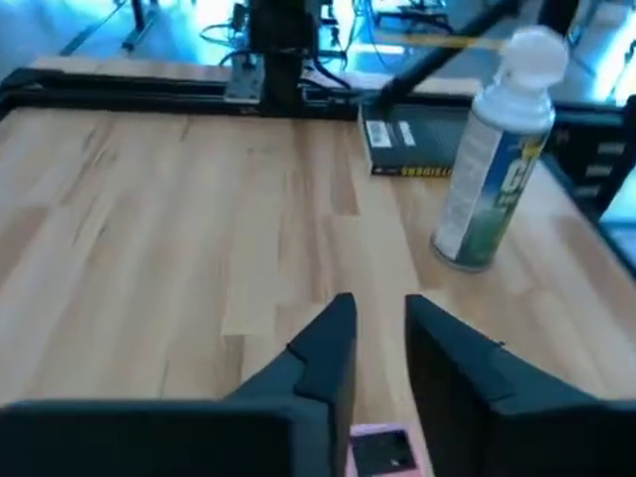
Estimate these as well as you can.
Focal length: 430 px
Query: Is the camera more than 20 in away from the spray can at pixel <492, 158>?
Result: no
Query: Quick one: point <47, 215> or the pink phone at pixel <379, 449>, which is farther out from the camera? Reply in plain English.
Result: From the camera's viewpoint, the farther of the pink phone at pixel <379, 449> and point <47, 215> is point <47, 215>.
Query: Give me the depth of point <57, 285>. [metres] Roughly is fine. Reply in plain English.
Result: From where the picture was taken, point <57, 285> is about 0.38 m away.
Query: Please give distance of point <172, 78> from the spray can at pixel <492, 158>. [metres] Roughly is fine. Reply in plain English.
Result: The actual distance between point <172, 78> and the spray can at pixel <492, 158> is close to 0.53 m.
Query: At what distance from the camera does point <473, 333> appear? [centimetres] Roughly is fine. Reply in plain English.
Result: In camera coordinates, point <473, 333> has a depth of 8 cm.
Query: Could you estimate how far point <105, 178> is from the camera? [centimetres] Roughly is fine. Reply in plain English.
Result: Point <105, 178> sits 50 cm from the camera.
